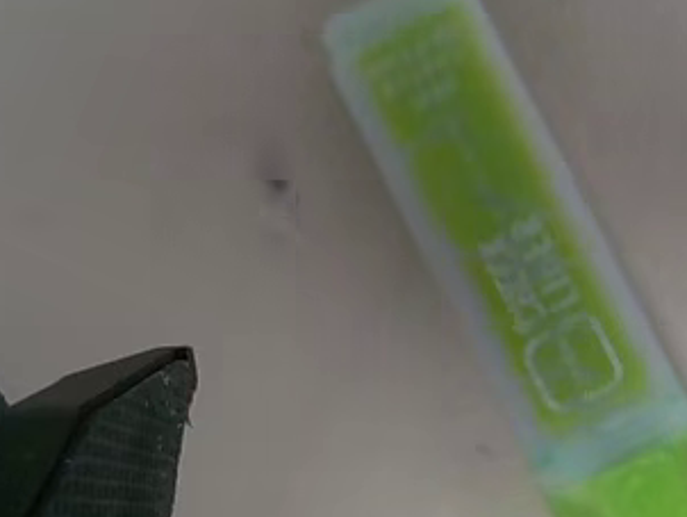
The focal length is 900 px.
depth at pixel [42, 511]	66 mm
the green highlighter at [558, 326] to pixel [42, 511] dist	86 mm
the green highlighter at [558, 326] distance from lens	132 mm
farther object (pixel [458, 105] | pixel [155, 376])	Pixel [458, 105]
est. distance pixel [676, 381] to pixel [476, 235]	37 mm
